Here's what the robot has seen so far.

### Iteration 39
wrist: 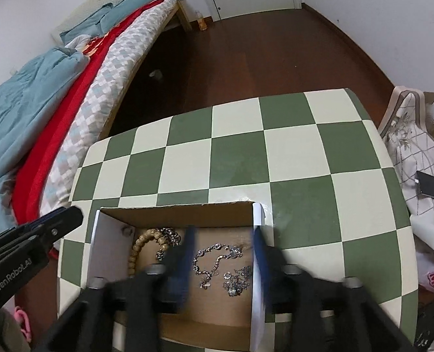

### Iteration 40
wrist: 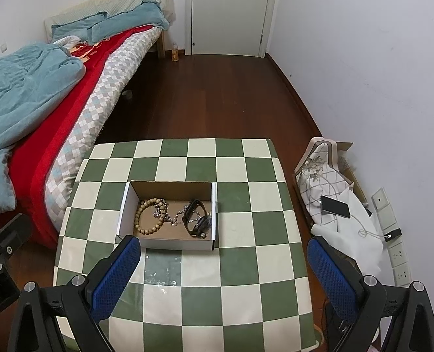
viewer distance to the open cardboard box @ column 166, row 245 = 14 in
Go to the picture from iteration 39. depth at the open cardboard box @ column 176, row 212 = 7 in
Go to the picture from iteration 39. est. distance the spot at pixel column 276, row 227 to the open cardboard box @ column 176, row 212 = 4 in
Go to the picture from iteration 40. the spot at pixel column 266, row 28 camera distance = 70 in
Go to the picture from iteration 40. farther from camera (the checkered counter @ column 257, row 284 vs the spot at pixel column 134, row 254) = the checkered counter @ column 257, row 284
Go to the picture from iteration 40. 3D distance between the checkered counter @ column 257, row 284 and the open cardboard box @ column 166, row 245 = 8 in
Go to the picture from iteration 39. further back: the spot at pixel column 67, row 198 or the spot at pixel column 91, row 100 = the spot at pixel column 91, row 100
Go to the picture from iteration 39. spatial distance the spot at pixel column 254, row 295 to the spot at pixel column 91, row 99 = 26 in
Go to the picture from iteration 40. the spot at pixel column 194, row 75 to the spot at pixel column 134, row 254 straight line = 75 in
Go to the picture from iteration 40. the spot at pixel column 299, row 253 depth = 15 in
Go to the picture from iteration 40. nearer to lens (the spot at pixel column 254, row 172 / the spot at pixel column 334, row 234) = the spot at pixel column 254, row 172
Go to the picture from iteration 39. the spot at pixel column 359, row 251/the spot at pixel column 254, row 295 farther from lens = the spot at pixel column 359, row 251
